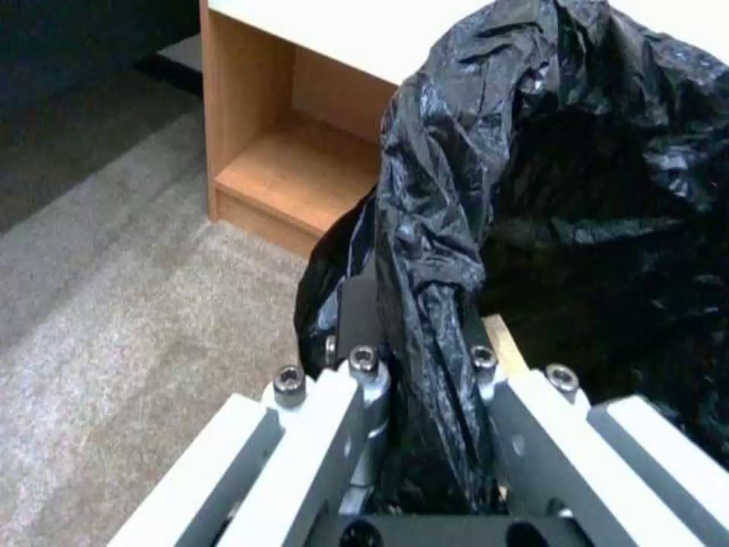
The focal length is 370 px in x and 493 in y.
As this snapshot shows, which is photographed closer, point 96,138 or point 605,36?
point 605,36

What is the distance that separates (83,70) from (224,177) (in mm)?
216

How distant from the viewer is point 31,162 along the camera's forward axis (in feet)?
2.163

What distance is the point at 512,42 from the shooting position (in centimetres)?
12.9

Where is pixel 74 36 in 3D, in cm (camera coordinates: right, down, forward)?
(-36.9, -22.5, 47.1)

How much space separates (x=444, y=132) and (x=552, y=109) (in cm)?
5.4

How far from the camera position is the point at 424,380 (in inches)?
3.55

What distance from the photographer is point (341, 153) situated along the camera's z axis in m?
0.777

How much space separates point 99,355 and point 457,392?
533 millimetres

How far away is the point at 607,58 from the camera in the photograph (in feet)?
0.469

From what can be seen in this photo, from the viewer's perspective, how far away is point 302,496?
6.4cm

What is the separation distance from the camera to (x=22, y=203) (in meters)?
0.598

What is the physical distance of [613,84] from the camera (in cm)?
14.6

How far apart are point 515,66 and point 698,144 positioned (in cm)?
9.4

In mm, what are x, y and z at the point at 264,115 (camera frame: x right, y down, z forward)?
(-196, -234, 740)

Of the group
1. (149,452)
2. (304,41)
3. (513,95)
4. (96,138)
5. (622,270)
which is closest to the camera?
(513,95)

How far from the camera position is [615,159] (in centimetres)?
16.0

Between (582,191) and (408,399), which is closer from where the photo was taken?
(408,399)

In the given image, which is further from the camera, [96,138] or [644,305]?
[96,138]

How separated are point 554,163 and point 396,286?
0.338 ft

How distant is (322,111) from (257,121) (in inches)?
6.97

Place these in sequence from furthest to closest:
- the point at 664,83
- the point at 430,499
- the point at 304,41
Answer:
the point at 304,41
the point at 664,83
the point at 430,499

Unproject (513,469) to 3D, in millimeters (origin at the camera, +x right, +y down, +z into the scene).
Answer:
(35, 34, 86)
